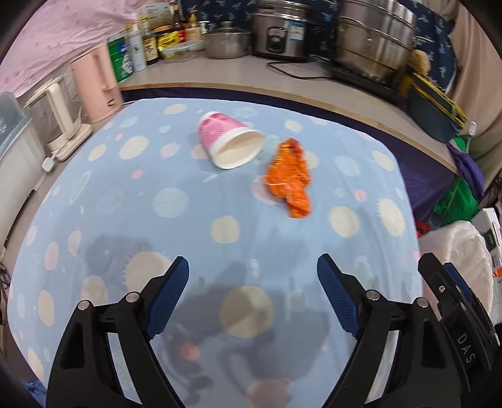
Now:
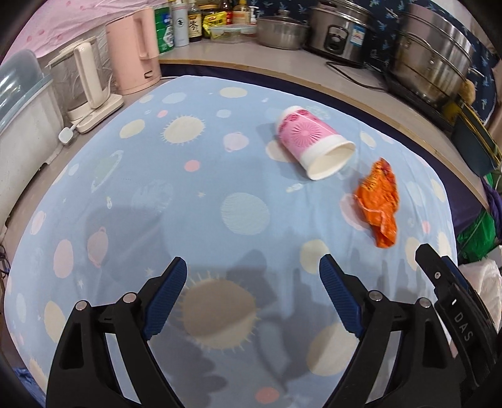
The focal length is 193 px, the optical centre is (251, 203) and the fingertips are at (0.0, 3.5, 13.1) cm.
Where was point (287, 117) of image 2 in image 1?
[202, 122]
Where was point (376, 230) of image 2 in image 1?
[287, 202]
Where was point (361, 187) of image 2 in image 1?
[269, 167]
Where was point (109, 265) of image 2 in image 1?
[82, 252]
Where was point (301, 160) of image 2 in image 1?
[210, 154]
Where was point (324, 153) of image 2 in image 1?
[223, 145]
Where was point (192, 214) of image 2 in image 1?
[134, 208]
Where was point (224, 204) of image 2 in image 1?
[156, 197]
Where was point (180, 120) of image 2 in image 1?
[131, 141]
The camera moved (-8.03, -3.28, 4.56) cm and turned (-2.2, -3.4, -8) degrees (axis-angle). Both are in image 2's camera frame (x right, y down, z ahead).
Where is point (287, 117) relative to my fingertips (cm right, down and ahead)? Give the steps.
Match in image 1: (202, 122)
Lens distortion: too large to triangulate
Depth by eye ≈ 21.0 cm
Right of the camera ≈ 4.2 cm
Down from the camera ≈ -10.2 cm
Offset = (right, down, depth) - fingertips = (4.2, -10.2, 21.0) - (0.0, 3.5, 13.1) = (4.2, -13.7, 7.9) cm
Would closing now pinch that exact spot? no
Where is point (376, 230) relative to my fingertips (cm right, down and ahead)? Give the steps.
Match in image 1: (287, 202)
Lens distortion: too large to triangulate
Depth by eye ≈ 17.8 cm
Right of the camera ≈ 13.7 cm
Down from the camera ≈ 3.0 cm
Offset = (right, down, depth) - fingertips = (13.7, 3.0, 17.8) - (0.0, 3.5, 13.1) = (13.7, -0.5, 4.7) cm
Would closing now pinch that exact spot? no
